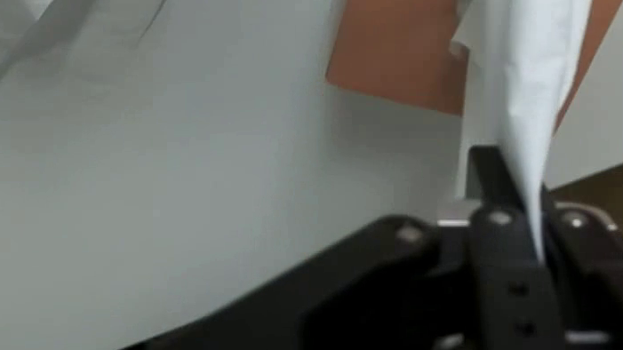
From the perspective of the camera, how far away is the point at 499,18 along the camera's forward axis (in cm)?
15.3

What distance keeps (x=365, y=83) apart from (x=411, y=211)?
22.7 centimetres

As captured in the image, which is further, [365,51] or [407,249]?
[365,51]

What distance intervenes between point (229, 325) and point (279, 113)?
1.198 ft

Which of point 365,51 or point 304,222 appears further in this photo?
point 304,222

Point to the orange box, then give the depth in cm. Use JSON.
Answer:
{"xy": [403, 11], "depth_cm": 27.5}

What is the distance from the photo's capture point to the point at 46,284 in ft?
1.850

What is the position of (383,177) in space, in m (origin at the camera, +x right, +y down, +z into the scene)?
(0.054, 0.001, 0.488)

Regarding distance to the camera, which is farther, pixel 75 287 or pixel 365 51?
pixel 75 287

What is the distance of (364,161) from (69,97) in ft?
0.679

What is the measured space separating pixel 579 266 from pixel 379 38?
19.1 cm

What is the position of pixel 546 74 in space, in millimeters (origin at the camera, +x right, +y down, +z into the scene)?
(54, -23, 145)

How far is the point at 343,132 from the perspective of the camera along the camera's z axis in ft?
1.529

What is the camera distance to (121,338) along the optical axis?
60.2cm

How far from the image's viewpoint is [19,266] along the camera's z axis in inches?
21.74

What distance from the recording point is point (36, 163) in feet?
1.614

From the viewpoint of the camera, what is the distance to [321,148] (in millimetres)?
474

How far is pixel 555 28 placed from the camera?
0.474 ft
